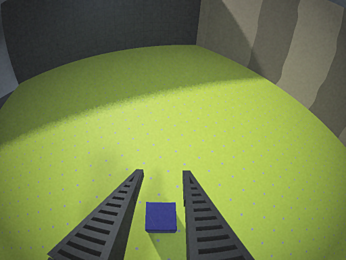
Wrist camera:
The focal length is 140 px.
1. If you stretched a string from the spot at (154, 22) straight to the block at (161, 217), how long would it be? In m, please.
around 0.824 meters
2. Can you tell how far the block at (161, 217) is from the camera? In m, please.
around 0.117 meters
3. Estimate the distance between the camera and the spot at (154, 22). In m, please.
around 0.615 meters
